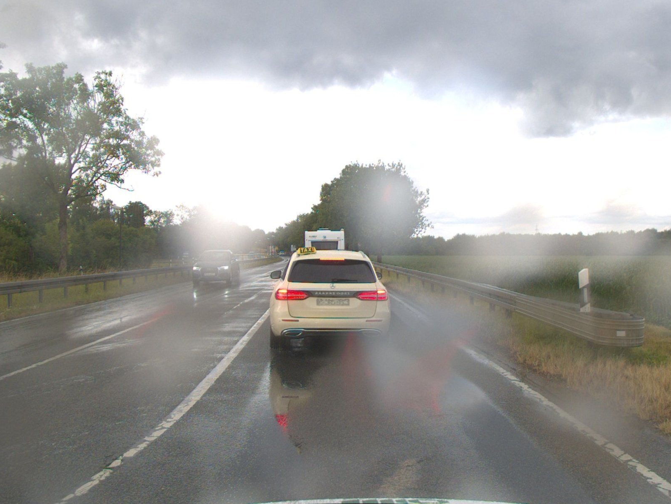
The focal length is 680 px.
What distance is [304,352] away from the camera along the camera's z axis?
9.36 meters

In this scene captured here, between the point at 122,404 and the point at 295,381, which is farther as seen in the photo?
the point at 295,381

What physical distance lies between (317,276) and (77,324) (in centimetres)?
753

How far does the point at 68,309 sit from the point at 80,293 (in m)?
6.33

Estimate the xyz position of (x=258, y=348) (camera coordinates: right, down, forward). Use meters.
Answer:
(-1.21, 1.44, 10.66)

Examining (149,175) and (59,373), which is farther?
(149,175)

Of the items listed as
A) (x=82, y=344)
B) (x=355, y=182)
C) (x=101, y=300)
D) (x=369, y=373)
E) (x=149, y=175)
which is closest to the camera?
(x=369, y=373)

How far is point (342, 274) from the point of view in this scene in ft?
31.4

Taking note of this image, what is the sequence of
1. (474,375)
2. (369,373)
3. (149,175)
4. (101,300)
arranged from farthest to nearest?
(149,175)
(101,300)
(369,373)
(474,375)

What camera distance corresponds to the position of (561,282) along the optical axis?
31027mm

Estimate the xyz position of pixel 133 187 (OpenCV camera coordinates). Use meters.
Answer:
(-11.31, -3.44, 38.45)

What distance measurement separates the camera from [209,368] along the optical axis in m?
8.78

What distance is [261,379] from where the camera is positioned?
9.11 metres

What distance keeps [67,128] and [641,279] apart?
2970 centimetres

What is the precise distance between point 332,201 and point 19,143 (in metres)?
45.5

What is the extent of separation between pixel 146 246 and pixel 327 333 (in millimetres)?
68373

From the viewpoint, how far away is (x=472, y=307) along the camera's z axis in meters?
15.6

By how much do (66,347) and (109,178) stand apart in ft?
83.4

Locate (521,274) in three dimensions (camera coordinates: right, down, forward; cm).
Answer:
(1040, 122, 3748)

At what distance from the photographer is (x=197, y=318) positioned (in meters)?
15.7

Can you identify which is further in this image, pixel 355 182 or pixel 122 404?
pixel 355 182

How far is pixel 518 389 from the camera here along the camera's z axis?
24.0 feet

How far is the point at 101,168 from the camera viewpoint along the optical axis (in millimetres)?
35050
